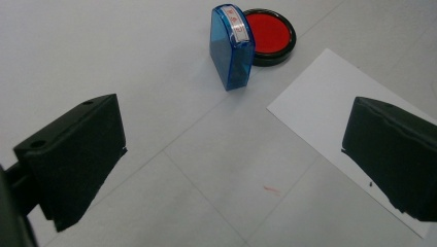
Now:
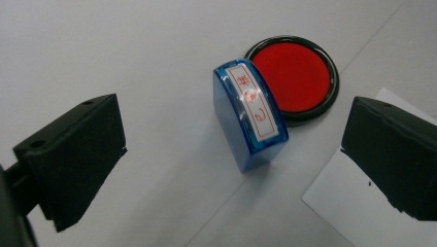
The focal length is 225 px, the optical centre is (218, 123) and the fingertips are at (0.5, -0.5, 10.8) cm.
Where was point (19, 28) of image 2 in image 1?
out of view
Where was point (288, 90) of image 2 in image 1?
[260, 40]
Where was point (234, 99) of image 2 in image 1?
[227, 27]
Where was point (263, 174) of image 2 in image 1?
[241, 93]
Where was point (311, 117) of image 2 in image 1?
[275, 58]
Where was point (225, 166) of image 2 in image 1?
[214, 86]
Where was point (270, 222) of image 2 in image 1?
[244, 120]
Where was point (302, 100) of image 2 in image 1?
[269, 46]
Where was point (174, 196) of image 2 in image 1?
[178, 102]
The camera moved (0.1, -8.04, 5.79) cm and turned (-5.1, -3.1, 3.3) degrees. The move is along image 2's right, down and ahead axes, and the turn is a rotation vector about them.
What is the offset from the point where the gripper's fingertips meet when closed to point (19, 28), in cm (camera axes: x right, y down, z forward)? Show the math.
Same point in image 1: out of view, so can't triangulate
Estimated depth ~ 19.0 cm
Right of the camera ~ -17.0 cm
Down from the camera ~ -8.2 cm
Offset = (right, down, depth) - fingertips = (-17.0, -8.2, 19.0) - (0.5, -0.5, 10.8) = (-17.5, -7.7, 8.2) cm
Would the fingertips close on that exact spot? no
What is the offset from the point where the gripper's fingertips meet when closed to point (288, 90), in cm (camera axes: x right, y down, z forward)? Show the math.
Same point in image 1: (260, 40)
Lens distortion: small
Without the rotation = (260, 40) rotated by (5.1, 3.1, -3.3) degrees = (269, 13)
Parallax in y = 13 - 90 = -77 px
Pixels from centre = 13 - 123 = -110 px
Depth = (focal length * move down - pixels from centre * move ahead) / parallax = (225 * (-8.04) - (-110) * 5.79) / (-77) = (-1809 - (-636.9)) / (-77) = -1172.1 / (-77) = 15.2 cm
Right of the camera = (x - centre x) * depth / focal length = (288 - 218) * 15.2 / 225 = 4.7 cm
Down from the camera = (y - centre y) * depth / focal length = (90 - 123) * 15.2 / 225 = -2.2 cm
Offset = (right, down, depth) - fingertips = (4.7, -2.2, 15.2) - (0.5, -0.5, 10.8) = (4.2, -1.7, 4.4) cm
Would the fingertips close on that exact spot? no
